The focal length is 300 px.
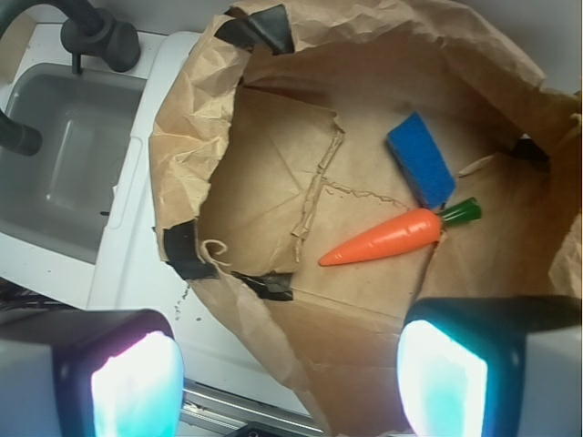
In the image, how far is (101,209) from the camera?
348 mm

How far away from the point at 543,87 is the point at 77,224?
0.427m

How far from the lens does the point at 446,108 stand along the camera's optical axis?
23.3 cm

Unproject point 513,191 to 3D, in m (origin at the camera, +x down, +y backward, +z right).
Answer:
(-0.025, -0.228, 0.189)

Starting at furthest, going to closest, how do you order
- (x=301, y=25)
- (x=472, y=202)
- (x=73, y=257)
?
(x=73, y=257) > (x=472, y=202) > (x=301, y=25)

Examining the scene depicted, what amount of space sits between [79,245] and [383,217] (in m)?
0.287

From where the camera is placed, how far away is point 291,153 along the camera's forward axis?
0.818 feet

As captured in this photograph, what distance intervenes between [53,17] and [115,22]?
11.6 cm

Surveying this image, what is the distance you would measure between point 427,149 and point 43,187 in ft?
1.363

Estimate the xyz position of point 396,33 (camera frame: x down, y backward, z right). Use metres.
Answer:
(-0.104, -0.158, 0.066)

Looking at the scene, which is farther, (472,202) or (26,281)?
(26,281)

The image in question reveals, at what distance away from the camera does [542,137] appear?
171 millimetres

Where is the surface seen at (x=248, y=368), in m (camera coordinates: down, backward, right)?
(0.121, -0.246, -0.024)

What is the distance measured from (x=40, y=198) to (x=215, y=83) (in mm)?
325

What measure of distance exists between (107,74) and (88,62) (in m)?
0.026

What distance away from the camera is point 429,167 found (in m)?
0.224

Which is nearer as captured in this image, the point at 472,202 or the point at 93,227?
the point at 472,202

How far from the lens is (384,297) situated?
243mm

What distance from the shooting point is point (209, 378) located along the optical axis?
24.8 centimetres

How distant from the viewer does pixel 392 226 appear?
23.0cm

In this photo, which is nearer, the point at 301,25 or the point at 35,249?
the point at 301,25

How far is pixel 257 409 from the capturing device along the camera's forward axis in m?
0.244

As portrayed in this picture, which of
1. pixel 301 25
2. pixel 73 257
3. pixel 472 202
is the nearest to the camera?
pixel 301 25
